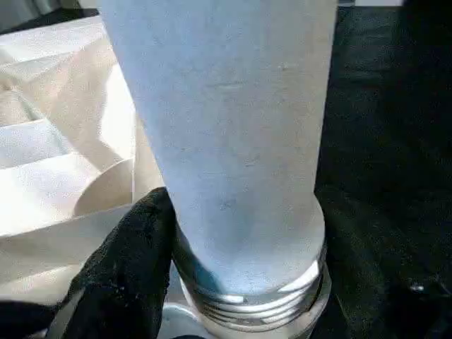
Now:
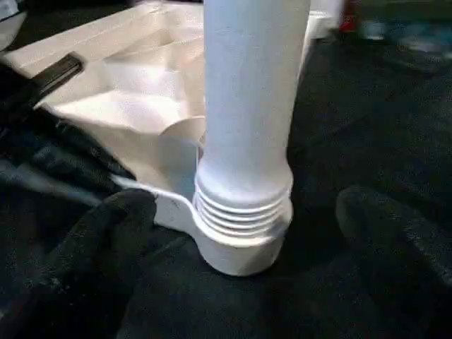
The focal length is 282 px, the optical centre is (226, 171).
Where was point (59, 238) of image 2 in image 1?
out of view
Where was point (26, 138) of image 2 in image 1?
out of view
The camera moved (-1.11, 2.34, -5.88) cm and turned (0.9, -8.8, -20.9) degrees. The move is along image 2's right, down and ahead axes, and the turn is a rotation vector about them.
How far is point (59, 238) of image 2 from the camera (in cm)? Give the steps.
In image 1: out of view, so can't triangulate
Depth ≈ 19.9 cm
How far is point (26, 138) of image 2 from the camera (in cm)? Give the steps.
In image 1: out of view, so can't triangulate
Depth ≈ 18.5 cm
